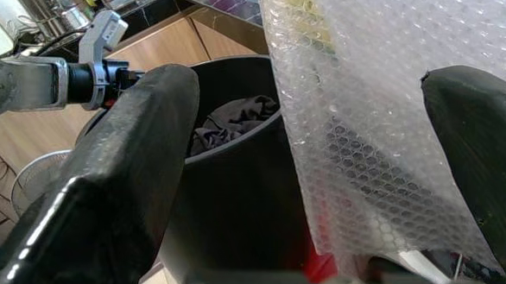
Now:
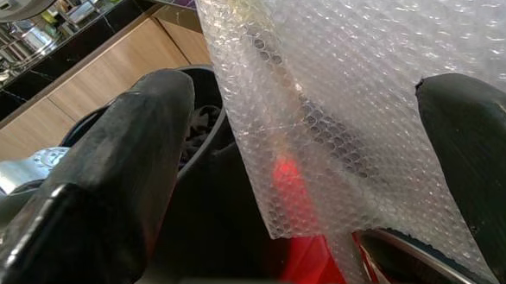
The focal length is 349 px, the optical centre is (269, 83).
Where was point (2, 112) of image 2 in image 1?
hidden
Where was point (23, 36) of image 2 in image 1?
[63, 14]
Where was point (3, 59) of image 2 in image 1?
[40, 32]
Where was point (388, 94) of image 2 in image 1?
hidden
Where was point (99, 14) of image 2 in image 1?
[138, 5]
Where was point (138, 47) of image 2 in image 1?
[168, 44]
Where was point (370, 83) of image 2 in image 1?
hidden
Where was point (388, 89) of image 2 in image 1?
hidden
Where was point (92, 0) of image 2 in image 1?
out of view
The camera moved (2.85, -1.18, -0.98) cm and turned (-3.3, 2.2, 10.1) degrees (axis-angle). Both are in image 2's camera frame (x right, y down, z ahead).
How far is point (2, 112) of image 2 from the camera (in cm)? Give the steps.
In image 1: hidden, so can't triangulate
Depth by eye ~ 97.1 cm
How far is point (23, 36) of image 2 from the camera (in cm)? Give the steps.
In image 1: (63, 14)
Lens distortion: small
Without the rotation = (63, 14) rotated by (3.3, -2.2, -10.1) degrees = (31, 31)
Parallax in x = 31 - 23 = 8 px, too small to triangulate
Depth by eye ~ 97.2 cm
